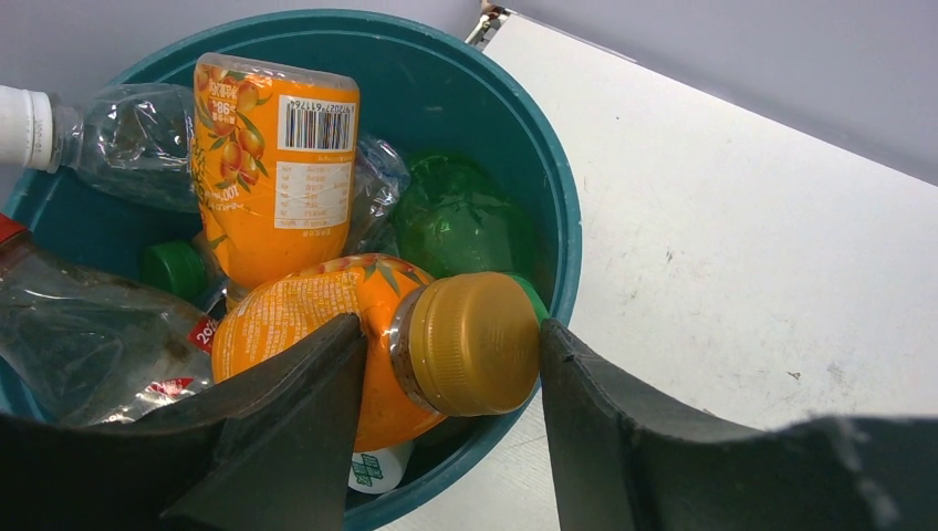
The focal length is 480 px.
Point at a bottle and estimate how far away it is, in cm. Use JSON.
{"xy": [105, 343], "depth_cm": 16.5}
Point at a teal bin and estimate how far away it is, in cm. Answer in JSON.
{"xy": [444, 102], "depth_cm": 26.5}
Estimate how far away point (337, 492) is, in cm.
11.6
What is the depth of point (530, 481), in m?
0.406
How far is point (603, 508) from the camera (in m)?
0.075
